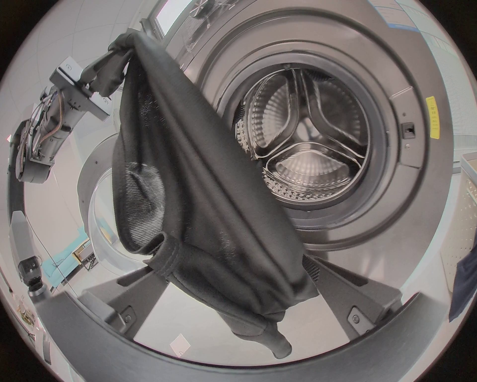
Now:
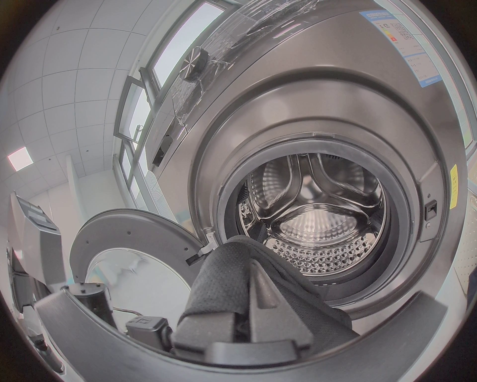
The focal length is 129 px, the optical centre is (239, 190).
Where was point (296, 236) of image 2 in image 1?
[290, 179]
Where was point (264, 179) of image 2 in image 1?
[265, 116]
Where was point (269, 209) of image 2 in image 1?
[266, 148]
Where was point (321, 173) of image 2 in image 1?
[318, 113]
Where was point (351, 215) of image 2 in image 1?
[344, 162]
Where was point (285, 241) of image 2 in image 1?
[279, 181]
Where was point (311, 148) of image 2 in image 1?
[290, 59]
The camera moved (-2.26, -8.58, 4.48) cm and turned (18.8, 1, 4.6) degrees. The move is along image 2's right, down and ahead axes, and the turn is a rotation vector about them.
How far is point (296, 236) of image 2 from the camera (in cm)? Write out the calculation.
Match in image 1: (290, 179)
Lens distortion: too large to triangulate
Depth by eye ≈ 47.0 cm
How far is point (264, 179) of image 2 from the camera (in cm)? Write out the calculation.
Match in image 1: (265, 116)
Lens distortion: too large to triangulate
Depth by eye ≈ 49.5 cm
